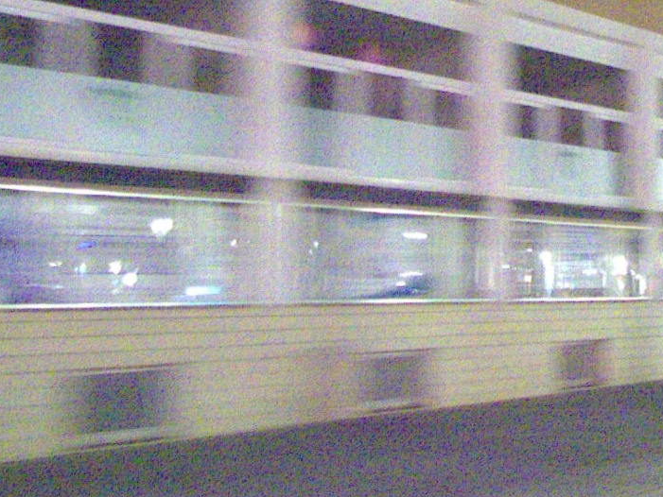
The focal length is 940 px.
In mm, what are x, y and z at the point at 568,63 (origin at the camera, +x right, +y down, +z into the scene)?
(3219, -2398, 12567)

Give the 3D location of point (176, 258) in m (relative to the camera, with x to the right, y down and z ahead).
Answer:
(-1.36, 0.09, 8.35)

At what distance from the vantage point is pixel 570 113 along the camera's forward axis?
13484 mm

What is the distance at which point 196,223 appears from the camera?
324 inches

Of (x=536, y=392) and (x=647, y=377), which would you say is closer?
(x=536, y=392)

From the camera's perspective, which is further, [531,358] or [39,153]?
[531,358]

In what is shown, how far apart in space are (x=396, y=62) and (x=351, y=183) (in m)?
3.35

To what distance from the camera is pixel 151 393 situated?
26.1 ft

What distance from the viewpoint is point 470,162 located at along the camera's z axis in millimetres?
10504

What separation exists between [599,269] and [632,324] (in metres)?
0.87

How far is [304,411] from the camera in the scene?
8.86 metres

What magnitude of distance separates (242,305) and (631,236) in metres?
5.98

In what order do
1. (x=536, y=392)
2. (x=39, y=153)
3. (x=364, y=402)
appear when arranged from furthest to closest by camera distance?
(x=536, y=392) > (x=364, y=402) > (x=39, y=153)

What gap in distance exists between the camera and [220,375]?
839 cm

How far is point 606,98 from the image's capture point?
1298 cm

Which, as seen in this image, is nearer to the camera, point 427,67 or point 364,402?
point 364,402

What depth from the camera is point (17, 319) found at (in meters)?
7.38

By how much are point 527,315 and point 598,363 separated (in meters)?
1.61

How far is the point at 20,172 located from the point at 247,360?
8.35ft

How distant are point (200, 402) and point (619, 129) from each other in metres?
7.18

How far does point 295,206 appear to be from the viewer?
28.9 ft

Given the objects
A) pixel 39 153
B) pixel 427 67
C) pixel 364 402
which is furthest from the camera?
pixel 427 67

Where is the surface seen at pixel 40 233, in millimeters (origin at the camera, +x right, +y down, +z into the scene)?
(-2323, -109, 7631)
